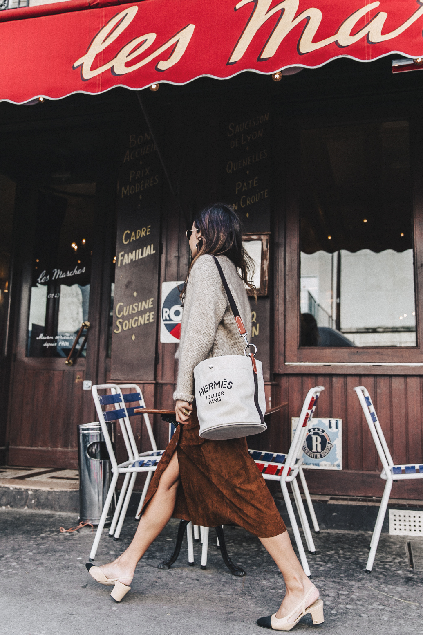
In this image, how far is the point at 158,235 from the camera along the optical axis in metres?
4.55

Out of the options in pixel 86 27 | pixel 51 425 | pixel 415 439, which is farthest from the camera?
pixel 51 425

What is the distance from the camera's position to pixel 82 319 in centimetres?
543

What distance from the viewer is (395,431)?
408cm

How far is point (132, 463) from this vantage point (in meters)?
3.45

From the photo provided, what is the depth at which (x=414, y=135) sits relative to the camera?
169 inches

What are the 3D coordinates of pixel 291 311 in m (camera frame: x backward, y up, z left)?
(-4.41, 0.05, -0.67)

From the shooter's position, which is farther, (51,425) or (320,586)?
(51,425)

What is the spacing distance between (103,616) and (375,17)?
3.36m

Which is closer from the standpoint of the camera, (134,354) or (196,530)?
(196,530)

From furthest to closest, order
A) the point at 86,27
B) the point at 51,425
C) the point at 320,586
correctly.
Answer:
the point at 51,425, the point at 86,27, the point at 320,586

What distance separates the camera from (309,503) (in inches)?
146

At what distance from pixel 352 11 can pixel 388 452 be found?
2658 mm

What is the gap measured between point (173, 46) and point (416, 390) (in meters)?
2.98

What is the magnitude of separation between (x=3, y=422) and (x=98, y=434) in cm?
180

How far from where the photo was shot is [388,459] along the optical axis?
11.1 ft

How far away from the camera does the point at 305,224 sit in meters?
4.55

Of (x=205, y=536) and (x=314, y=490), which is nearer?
(x=205, y=536)

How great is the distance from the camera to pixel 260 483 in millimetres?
2405

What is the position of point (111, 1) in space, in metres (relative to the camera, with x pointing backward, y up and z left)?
(-3.30, 1.99, 0.63)

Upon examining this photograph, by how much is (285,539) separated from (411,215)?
9.75 feet

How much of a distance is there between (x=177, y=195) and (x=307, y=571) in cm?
297

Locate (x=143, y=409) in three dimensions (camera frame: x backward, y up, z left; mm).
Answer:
(-3253, -572, 420)
